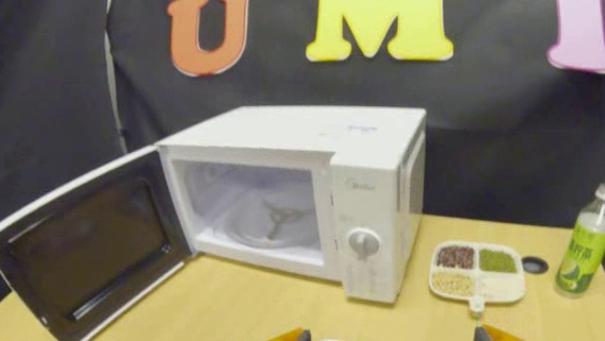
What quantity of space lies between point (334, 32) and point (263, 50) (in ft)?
0.629

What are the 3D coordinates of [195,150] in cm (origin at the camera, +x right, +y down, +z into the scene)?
(-17.4, -3.9, 53.3)

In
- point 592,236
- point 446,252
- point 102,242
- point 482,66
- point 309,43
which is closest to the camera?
point 592,236

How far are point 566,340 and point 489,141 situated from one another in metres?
0.536

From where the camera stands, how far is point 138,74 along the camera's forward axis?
0.997m

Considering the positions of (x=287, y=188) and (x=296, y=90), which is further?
(x=296, y=90)

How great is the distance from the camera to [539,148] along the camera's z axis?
2.142 ft

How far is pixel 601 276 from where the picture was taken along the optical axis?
40.5 centimetres

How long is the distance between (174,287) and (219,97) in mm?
608

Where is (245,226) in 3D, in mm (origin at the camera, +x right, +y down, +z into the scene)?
(-110, 117, 632)

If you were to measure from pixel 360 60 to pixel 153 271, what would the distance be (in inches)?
26.75

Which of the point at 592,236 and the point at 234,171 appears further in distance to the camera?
the point at 234,171

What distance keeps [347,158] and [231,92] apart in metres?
0.631

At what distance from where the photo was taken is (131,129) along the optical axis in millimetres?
1076

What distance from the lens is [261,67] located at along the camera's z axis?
2.846 ft

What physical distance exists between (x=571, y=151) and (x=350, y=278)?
2.041 ft

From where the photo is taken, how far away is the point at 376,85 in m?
0.782

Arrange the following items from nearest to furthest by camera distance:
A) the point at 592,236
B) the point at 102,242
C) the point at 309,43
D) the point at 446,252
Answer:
the point at 592,236
the point at 102,242
the point at 446,252
the point at 309,43

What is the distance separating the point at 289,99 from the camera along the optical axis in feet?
2.875

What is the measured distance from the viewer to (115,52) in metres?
0.917

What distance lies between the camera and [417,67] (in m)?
0.729

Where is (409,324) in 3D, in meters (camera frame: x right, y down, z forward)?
(0.142, 0.246, 0.418)

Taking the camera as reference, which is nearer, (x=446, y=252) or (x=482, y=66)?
(x=446, y=252)
